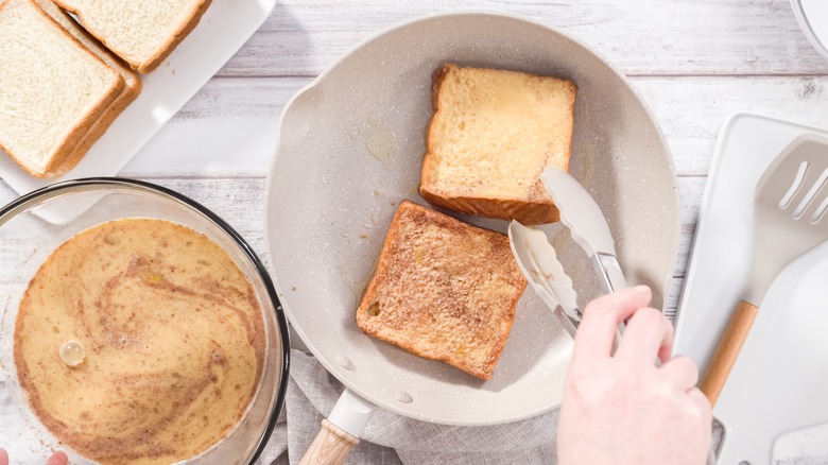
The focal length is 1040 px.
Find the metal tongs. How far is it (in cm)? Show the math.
Location: (581, 234)
Edge pixels: (559, 170), (572, 336)
Span in pixels = √((572 − 559)² + (336 − 170)²) = 167 px
Actual span ≈ 11.1 cm
Depth = focal length × actual span ÷ span in pixels = 1040 × 11.1 ÷ 167 = 69.1 cm
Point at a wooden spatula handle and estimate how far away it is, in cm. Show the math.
Location: (728, 350)
Edge pixels: (707, 399), (749, 304)
Span in pixels = √((749 − 707)² + (399 − 304)²) = 104 px
Actual span ≈ 7.5 cm
Depth = focal length × actual span ÷ span in pixels = 1040 × 7.5 ÷ 104 = 75.0 cm
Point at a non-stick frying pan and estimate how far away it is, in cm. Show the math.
Location: (383, 169)
Edge pixels: (278, 290), (648, 112)
Span in pixels = √((648 − 278)² + (290 − 112)²) = 411 px
Actual span ≈ 29.1 cm
Depth = focal length × actual span ÷ span in pixels = 1040 × 29.1 ÷ 411 = 73.6 cm
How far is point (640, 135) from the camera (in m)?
0.719
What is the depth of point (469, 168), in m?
0.723
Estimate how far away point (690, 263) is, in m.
0.752
